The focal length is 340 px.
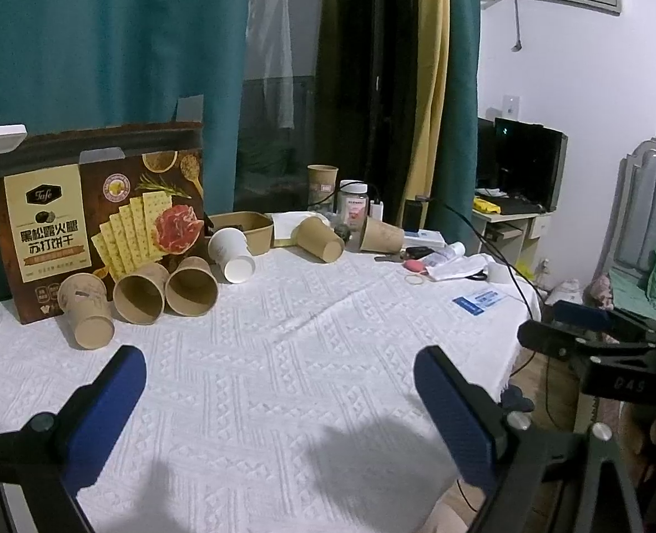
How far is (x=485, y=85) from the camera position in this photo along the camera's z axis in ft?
6.126

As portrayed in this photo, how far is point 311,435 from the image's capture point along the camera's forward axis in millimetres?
299

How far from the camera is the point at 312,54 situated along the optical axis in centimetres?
128.1

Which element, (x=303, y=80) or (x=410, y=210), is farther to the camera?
(x=303, y=80)

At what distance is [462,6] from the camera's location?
3.049 ft

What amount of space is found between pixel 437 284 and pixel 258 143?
1.194 metres

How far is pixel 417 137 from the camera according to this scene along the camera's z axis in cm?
109.7

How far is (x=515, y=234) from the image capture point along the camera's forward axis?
1.521 metres

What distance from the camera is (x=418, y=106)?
107.0cm

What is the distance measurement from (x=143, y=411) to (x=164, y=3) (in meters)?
0.632

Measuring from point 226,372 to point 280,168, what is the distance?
4.297 ft

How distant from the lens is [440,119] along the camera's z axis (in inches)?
44.54

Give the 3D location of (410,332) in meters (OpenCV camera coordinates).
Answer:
(0.120, 0.094, 0.474)

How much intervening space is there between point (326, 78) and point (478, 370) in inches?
50.87

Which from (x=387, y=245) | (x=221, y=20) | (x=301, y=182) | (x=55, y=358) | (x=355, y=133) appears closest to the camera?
(x=55, y=358)

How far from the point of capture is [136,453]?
237 millimetres

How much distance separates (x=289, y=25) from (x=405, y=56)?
59.6cm

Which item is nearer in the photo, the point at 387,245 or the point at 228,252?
the point at 228,252

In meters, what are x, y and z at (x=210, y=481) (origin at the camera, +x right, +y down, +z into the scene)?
(-0.091, 0.183, 0.233)

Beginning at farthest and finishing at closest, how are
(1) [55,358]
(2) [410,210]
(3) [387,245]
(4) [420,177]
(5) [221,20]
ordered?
(4) [420,177], (2) [410,210], (3) [387,245], (5) [221,20], (1) [55,358]

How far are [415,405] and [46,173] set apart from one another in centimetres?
53.3

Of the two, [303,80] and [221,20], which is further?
[303,80]

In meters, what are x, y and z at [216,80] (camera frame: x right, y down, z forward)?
(-0.193, -0.339, 0.528)
